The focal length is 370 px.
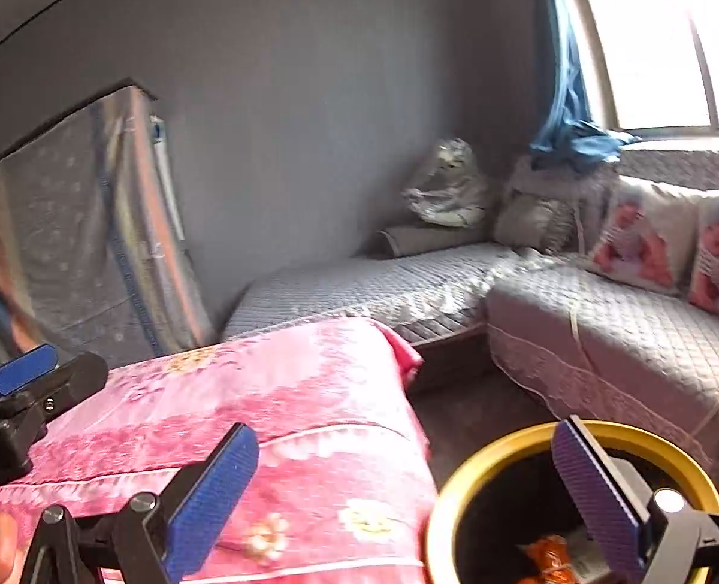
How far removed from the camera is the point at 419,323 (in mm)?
1211

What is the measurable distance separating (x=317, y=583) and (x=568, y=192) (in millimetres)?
1716

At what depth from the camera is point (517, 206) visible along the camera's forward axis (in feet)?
5.672

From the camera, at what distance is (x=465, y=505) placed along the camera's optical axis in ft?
0.954

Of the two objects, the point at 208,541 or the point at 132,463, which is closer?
the point at 208,541

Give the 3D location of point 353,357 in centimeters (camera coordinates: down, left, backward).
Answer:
(10.2, 1.0, -56.7)

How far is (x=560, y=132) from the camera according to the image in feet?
4.873

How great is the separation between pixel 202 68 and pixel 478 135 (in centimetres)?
174.7

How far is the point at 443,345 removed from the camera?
1253 mm

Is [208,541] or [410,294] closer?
[208,541]

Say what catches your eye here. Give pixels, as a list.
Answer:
- orange-red snack wrapper (561, 579)

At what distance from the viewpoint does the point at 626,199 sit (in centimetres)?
100.8

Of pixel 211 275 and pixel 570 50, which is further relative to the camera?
pixel 211 275

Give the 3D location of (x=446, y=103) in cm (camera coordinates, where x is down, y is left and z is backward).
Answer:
(-118.5, -50.4, -203.4)

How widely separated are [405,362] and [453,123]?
1.807 metres

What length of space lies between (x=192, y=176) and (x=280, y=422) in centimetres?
188.0

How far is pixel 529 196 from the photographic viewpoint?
1691mm

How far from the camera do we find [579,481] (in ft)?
0.259
